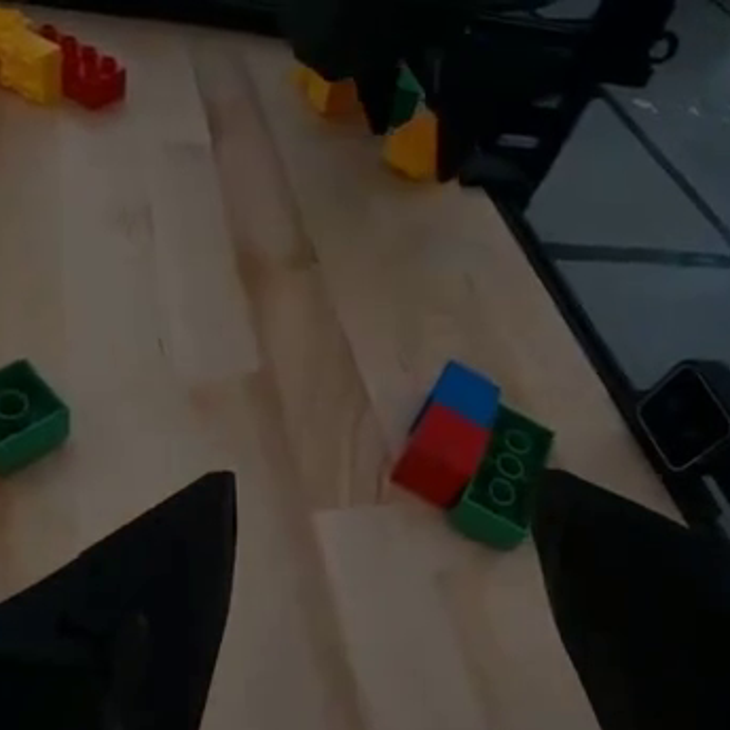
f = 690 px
1. distance camera the red block seen at [443, 453]
Answer in mm. Answer in JSON.
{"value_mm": 297}
2. The red block seen at [443, 453] — how wide is it in reality (mm)? Answer in JSON.
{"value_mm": 31}
3. What's the camera depth reading for the green block seen at [11, 409] (mm)? Answer in JSON.
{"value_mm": 273}
